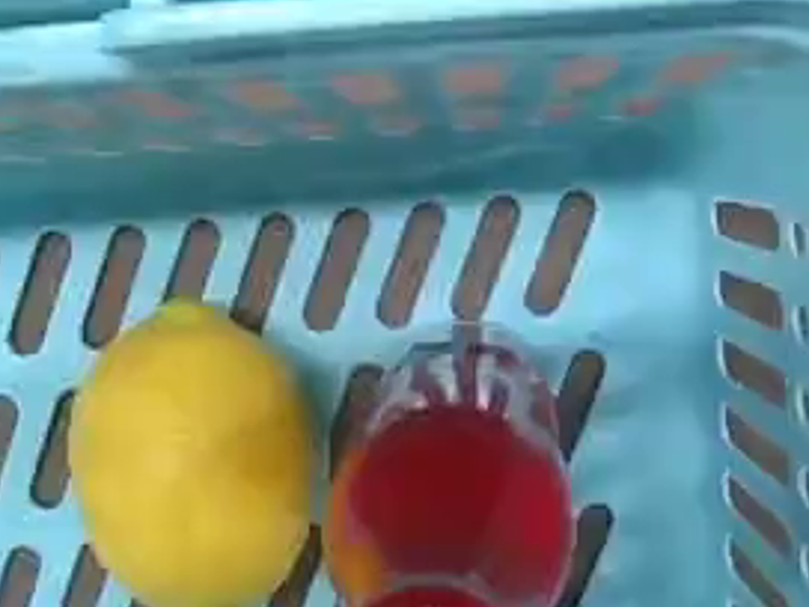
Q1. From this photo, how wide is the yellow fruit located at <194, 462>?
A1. Just about 7.1 centimeters.

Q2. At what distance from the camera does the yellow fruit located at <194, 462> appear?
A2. It's roughly 28.8 centimeters from the lens.

